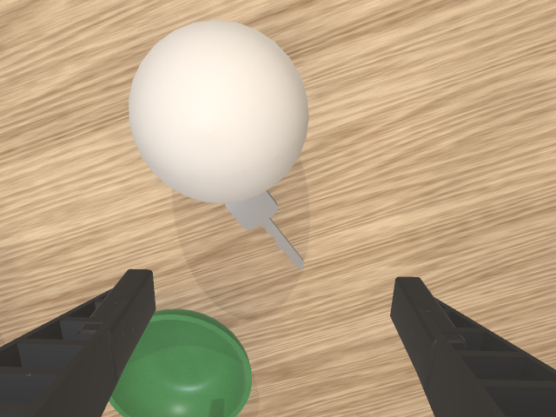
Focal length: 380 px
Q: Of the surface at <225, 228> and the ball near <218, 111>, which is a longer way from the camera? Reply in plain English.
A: Looks like the surface at <225, 228>.
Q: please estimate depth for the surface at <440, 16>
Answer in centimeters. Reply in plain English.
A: It's roughly 16.6 centimeters from the lens.
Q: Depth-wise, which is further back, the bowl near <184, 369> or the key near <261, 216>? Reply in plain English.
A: The bowl is more distant.
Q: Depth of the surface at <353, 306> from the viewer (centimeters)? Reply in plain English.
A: Roughly 21.3 centimeters.
